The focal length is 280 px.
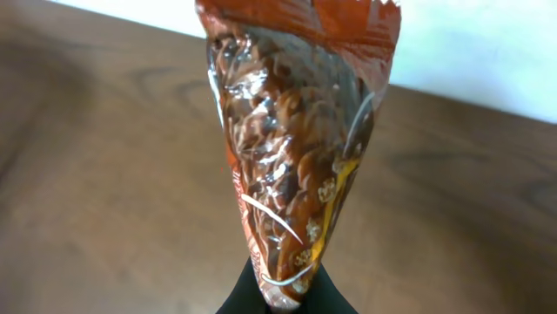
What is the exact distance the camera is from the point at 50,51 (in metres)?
0.50

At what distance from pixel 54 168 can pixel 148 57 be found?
0.21 meters

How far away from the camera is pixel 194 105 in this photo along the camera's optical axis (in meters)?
0.40

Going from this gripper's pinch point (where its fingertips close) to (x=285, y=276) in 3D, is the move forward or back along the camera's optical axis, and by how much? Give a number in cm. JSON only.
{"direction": "back", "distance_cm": 3.6}

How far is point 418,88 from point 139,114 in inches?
15.24

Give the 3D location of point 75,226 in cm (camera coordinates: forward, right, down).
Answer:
(35.4, -25.4, 8.9)

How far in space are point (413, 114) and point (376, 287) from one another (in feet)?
0.68

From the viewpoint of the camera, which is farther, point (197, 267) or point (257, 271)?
point (197, 267)

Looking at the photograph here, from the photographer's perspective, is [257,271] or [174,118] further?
[174,118]

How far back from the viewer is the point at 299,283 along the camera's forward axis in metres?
0.06

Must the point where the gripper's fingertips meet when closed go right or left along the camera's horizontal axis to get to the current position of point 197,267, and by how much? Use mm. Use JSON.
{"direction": "left", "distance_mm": 87}

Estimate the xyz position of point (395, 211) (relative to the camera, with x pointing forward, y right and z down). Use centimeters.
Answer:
(30.6, 13.0, 6.1)

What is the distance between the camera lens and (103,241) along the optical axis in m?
0.34

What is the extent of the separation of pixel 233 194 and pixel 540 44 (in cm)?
34.0

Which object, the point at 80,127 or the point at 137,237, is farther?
the point at 80,127

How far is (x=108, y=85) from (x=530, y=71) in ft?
1.79

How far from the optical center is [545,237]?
27.6cm

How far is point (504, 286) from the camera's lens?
10.42 inches

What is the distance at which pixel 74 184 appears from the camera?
1.243ft

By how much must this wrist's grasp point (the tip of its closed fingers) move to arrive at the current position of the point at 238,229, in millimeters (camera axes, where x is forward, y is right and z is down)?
(227, -42, 50)

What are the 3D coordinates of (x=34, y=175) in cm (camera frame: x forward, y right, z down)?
(39.4, -34.0, 2.8)

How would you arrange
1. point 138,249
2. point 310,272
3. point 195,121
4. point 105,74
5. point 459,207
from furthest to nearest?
1. point 105,74
2. point 195,121
3. point 138,249
4. point 459,207
5. point 310,272

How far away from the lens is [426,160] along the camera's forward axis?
32.4 cm

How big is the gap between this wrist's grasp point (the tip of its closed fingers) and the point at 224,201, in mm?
251

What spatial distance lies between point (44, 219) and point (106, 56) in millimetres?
271

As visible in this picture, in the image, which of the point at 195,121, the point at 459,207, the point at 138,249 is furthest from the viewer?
the point at 195,121

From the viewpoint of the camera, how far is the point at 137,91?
428mm
